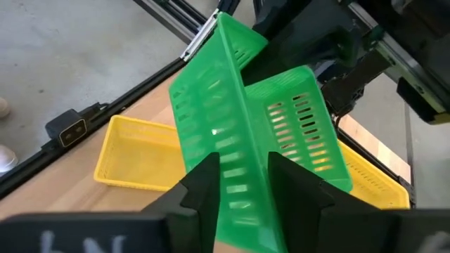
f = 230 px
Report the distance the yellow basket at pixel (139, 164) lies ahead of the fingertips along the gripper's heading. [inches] About 10.4 in along the axis.
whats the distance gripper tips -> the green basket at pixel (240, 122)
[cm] About 2.0 cm straight-line.
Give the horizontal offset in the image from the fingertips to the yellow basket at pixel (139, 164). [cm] Close to 16.6 cm to the left.
